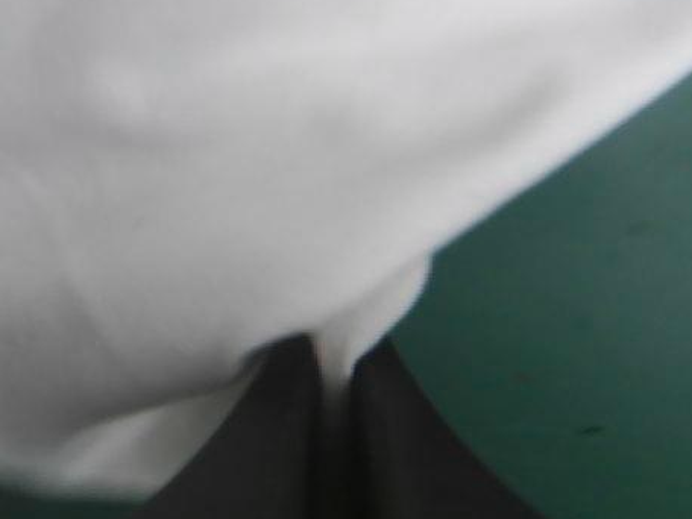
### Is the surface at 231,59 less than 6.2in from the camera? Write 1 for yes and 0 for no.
1

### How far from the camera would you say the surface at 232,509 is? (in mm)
73mm

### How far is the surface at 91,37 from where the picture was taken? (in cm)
11.7cm

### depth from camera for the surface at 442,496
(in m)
0.077m

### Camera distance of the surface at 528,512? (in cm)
7.5cm

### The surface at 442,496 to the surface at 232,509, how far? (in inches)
0.8in

